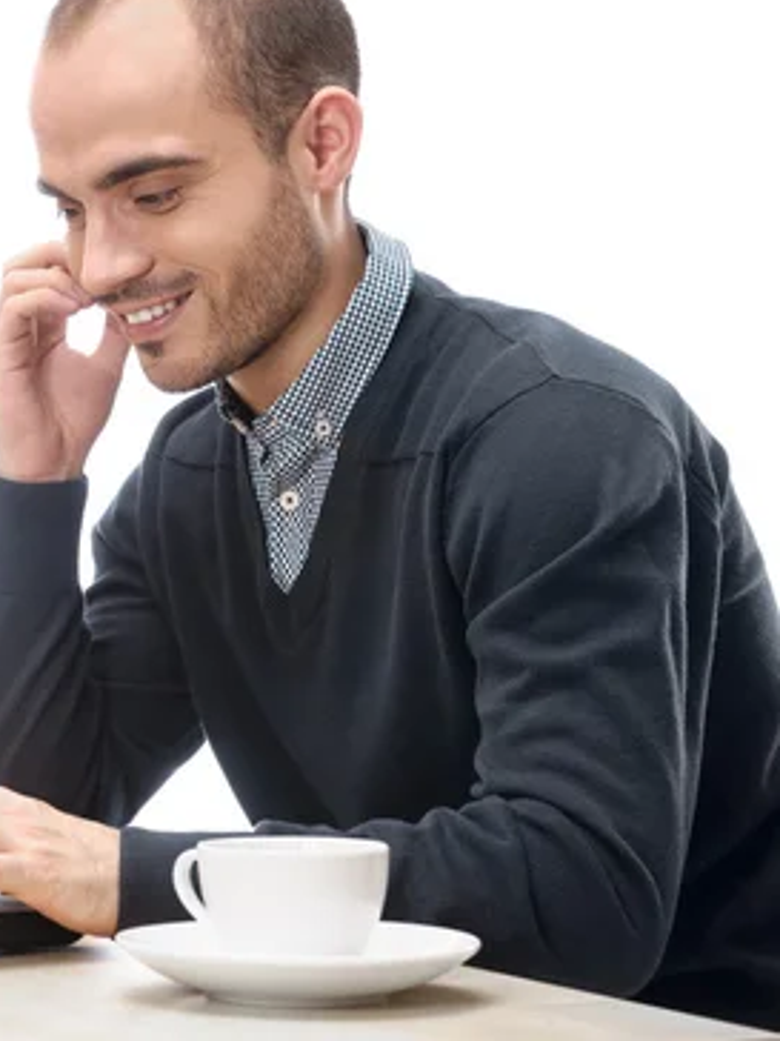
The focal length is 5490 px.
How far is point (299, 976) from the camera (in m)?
2.283
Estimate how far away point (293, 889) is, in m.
2.307
